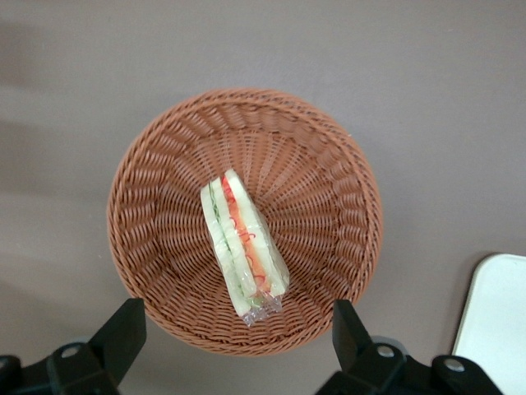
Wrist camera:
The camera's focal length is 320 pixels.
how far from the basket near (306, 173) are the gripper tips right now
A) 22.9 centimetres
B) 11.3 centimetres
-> A) 22.9 centimetres
